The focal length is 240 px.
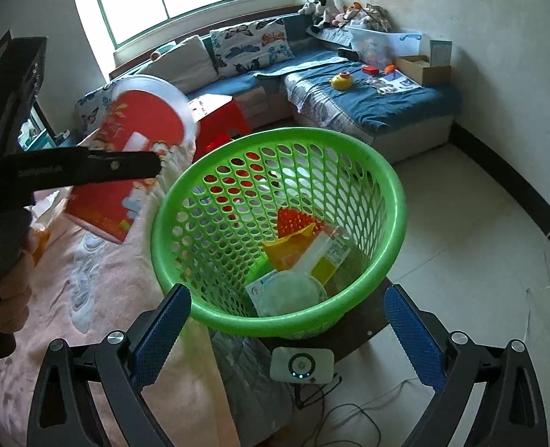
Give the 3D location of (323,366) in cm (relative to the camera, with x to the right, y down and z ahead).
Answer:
(7.1, 21.8, 31.6)

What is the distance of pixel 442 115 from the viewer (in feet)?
2.864

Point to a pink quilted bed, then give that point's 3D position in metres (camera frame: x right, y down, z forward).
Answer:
(100, 291), at (-0.162, 0.063, 0.176)

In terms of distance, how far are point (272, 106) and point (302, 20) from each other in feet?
3.382

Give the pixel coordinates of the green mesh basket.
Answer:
(364, 160)

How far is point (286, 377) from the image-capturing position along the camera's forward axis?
31.7cm

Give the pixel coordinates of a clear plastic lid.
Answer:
(289, 293)

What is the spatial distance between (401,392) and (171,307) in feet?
2.486

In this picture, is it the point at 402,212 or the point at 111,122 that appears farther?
the point at 402,212

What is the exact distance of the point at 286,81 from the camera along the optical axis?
1.245m

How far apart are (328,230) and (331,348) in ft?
0.636

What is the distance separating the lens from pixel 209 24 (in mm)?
1814

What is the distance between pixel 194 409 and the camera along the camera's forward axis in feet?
0.446

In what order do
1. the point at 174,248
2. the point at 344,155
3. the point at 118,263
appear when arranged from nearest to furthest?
the point at 118,263 → the point at 174,248 → the point at 344,155

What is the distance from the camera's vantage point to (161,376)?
136mm

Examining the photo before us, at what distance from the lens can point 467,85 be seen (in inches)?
31.36

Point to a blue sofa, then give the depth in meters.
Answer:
[364, 97], 0.898 meters

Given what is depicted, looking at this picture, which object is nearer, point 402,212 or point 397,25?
point 402,212

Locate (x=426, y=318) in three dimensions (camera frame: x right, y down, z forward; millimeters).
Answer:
(57, 37, 73)

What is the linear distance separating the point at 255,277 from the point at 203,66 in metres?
1.757

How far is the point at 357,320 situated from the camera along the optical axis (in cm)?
36.4
